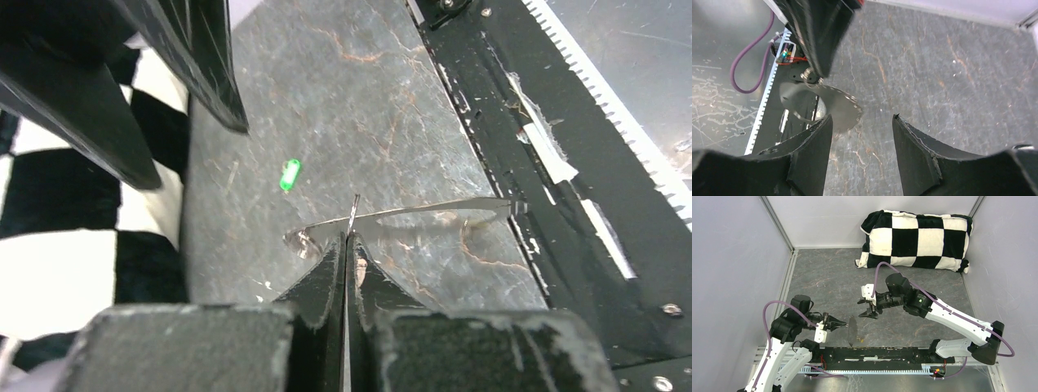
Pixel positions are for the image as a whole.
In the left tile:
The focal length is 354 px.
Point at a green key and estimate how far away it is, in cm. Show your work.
Pixel: (289, 175)
Opposite edges: (283, 189), (295, 159)
Apparent span = √((295 - 283)² + (189 - 159)²) = 32 px
Real span ≈ 5.0 cm
Distance = focal length · real span / apparent span = 354 · 5.0 / 32 = 55.3 cm
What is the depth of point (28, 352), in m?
0.492
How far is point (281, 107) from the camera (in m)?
0.599
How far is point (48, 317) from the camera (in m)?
0.487
